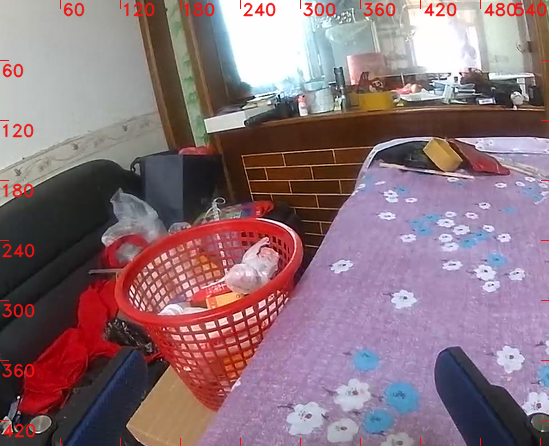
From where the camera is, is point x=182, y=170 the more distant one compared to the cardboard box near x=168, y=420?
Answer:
yes
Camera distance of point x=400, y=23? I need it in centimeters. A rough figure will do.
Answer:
98
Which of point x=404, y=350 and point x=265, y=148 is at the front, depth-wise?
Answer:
point x=404, y=350
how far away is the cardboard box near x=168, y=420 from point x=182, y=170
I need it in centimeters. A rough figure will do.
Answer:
94
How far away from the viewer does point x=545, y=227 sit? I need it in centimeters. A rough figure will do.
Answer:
33
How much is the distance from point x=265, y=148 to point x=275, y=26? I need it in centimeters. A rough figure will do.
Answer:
53
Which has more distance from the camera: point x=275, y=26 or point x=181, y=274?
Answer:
point x=275, y=26
